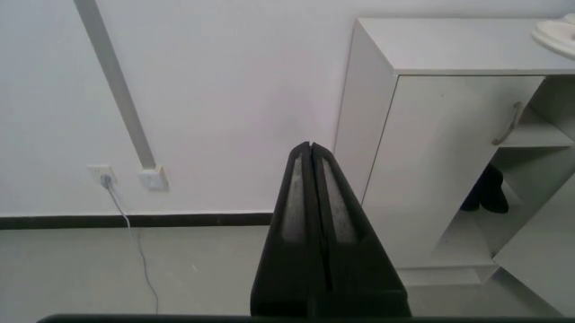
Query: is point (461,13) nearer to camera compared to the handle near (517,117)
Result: No
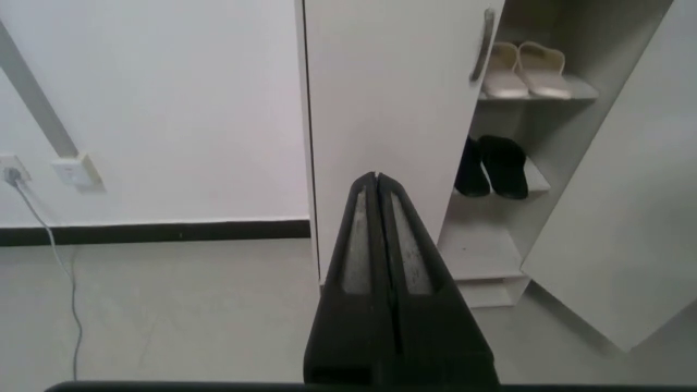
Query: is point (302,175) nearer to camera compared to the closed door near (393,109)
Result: No
